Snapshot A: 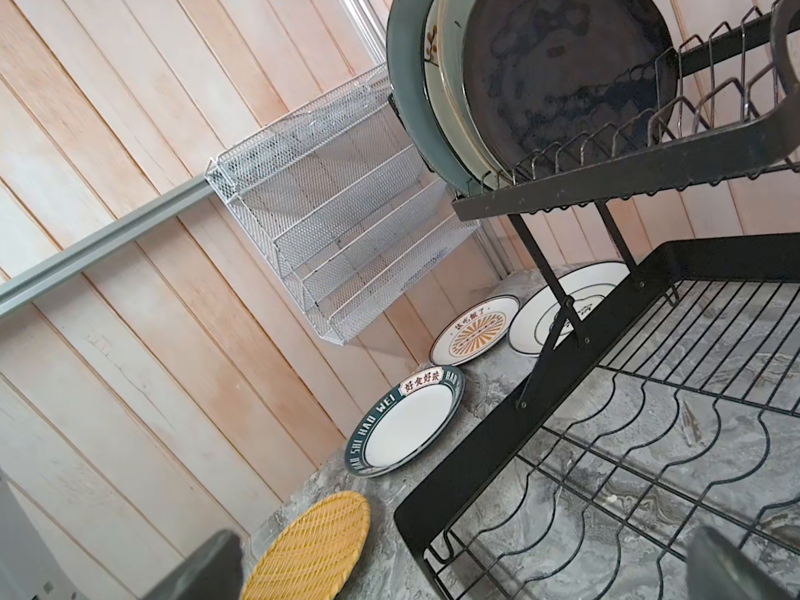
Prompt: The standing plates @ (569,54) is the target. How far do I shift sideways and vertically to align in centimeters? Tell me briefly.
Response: 9.1 cm right and 8.3 cm up to line up with the standing plates @ (569,54).

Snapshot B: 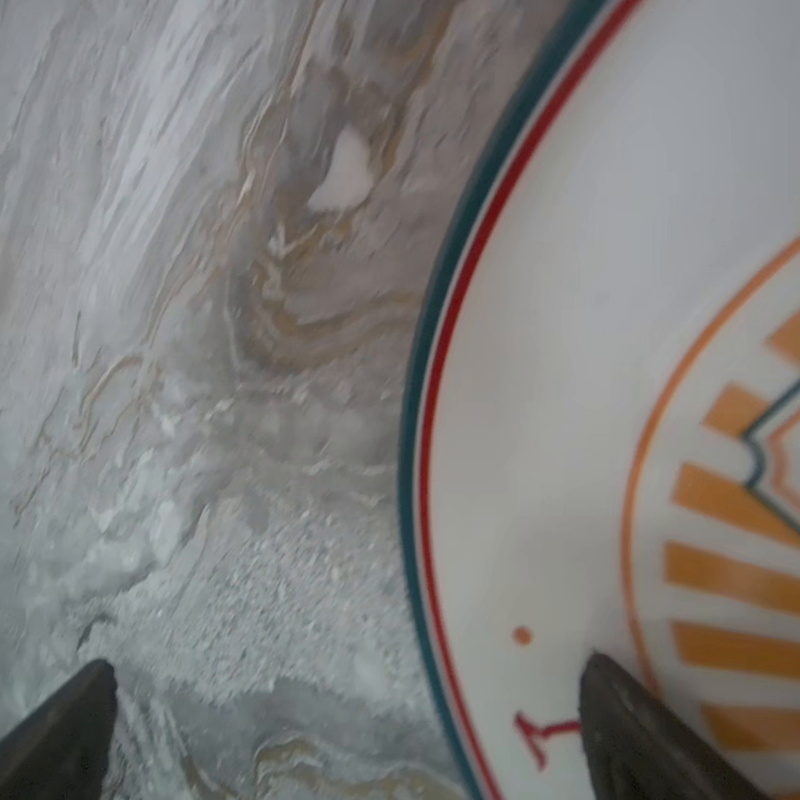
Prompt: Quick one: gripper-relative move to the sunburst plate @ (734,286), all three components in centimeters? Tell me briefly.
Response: 6.6 cm right, 6.9 cm up and 1.8 cm forward, relative to the hand.

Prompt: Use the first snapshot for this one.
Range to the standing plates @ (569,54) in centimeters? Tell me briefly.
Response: 36.3 cm.

